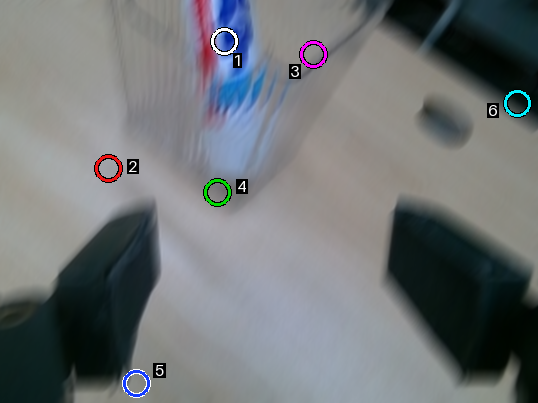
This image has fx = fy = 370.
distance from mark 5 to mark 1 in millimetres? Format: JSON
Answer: {"estimate_mm": 168}
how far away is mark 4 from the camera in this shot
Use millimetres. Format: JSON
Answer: {"estimate_mm": 222}
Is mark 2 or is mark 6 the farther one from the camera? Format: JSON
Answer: {"estimate": "mark 6"}
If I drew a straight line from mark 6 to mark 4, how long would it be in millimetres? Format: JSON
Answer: {"estimate_mm": 1897}
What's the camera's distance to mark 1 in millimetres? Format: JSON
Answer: {"estimate_mm": 180}
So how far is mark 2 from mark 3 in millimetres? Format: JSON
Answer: {"estimate_mm": 147}
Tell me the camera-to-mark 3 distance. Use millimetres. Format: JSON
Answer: {"estimate_mm": 235}
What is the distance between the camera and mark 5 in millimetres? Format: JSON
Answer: {"estimate_mm": 161}
